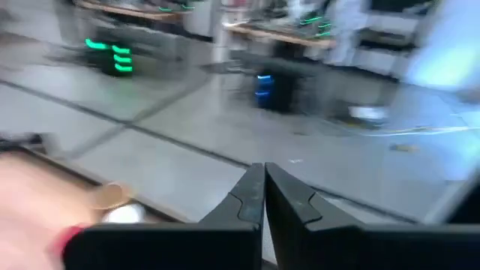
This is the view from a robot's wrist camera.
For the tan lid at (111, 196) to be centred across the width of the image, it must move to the right.
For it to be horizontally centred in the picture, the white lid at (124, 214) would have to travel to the right.
